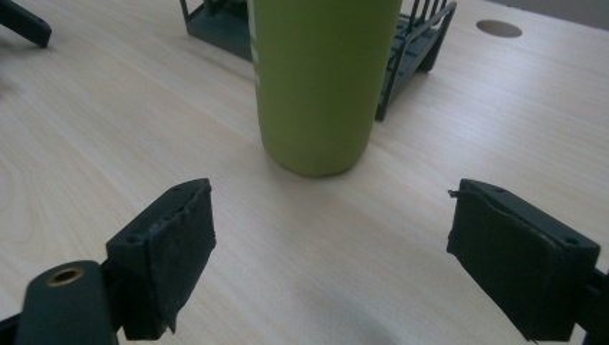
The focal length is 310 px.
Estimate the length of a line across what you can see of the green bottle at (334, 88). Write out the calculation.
True size ≈ 6.3 cm
Edge pixels: (257, 88), (379, 88)
Apparent size = 379 - 257 = 122 px
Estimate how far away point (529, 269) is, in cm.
7.0
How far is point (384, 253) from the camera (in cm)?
16.0
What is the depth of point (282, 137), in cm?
17.4
